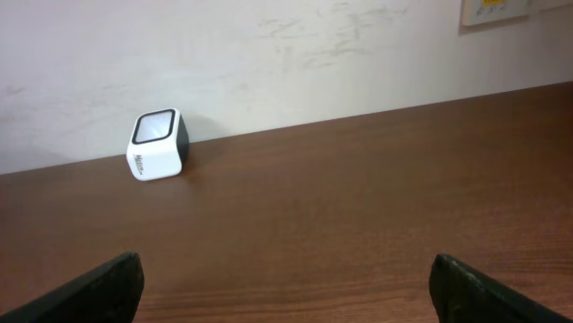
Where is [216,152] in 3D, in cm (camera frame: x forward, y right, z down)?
(58.8, -13.9, -1.8)

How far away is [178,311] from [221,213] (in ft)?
0.48

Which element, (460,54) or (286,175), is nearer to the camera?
(286,175)

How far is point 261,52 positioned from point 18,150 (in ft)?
1.94

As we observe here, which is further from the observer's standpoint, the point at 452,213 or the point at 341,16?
the point at 341,16

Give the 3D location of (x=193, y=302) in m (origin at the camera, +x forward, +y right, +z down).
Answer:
(0.294, -0.093, 0.141)

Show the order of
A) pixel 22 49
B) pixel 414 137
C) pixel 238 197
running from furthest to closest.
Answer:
pixel 22 49 → pixel 414 137 → pixel 238 197

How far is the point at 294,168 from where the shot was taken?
0.48 meters

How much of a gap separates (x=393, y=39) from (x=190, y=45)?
1.258 ft

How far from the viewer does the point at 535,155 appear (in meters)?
0.41

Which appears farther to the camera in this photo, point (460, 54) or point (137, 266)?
point (460, 54)

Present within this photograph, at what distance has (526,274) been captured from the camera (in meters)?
0.26

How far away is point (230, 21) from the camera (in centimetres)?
53.4

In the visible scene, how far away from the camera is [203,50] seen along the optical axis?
55.9 cm

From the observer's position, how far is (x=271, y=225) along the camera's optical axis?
374mm

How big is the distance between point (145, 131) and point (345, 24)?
419mm

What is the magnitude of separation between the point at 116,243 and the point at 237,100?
0.34 m

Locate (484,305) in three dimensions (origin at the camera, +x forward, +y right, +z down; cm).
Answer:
(7.0, 4.7, 3.4)

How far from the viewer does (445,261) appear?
87mm

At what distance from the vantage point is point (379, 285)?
27.5 centimetres

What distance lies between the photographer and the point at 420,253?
0.980 feet

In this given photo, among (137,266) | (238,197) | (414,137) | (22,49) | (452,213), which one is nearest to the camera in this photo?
(137,266)

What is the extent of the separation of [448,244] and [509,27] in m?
0.49
